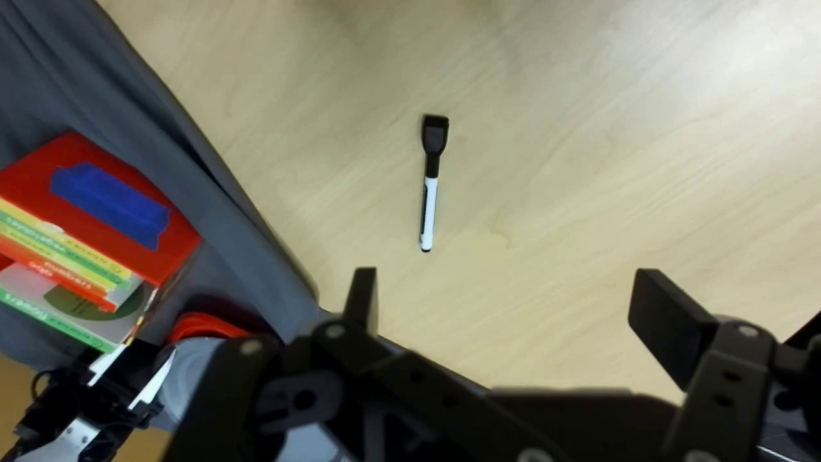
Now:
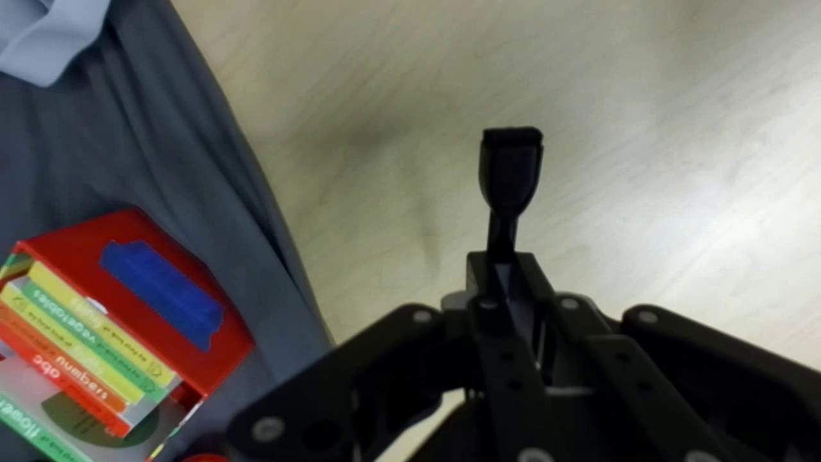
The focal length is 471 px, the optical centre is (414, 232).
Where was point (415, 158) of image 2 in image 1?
[297, 68]
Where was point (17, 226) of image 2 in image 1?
out of view
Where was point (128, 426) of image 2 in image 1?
[115, 305]
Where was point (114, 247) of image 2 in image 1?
[60, 173]
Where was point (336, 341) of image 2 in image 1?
[272, 228]
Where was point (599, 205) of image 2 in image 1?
[469, 100]
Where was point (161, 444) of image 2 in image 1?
[141, 316]
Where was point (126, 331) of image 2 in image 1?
[84, 243]
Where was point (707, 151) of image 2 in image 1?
[563, 43]
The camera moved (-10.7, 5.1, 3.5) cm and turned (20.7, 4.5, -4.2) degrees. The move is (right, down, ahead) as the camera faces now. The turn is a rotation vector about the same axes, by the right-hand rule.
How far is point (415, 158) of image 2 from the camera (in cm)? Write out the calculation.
Match in image 1: (297, 68)
Lens distortion: small
With the camera's turn undone = (297, 68) rotated by (-20.7, -4.5, 4.2) degrees = (271, 234)
Disparity in x = 271 - 415 = -144 px
Pixels from centre = 271 - 414 = -143 px
Depth = (focal length * move right - pixels from centre * move ahead) / disparity = (471 * (-10.7) - (-143) * 3.5) / (-144) = (-5039.7 - (-500.5)) / (-144) = -4539.2 / (-144) = 31.5 cm
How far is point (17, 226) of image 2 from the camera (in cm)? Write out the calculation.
Match in image 1: out of view, so can't triangulate
Estimated depth ~ 35.1 cm
